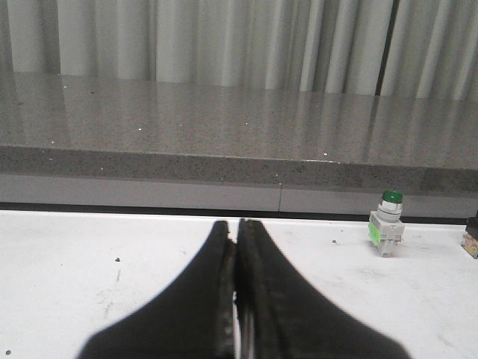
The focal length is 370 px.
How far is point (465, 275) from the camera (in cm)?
44.8
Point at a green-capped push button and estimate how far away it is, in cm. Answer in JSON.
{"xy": [387, 232], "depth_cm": 45.7}
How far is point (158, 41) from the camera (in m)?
1.071
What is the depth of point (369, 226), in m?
0.488
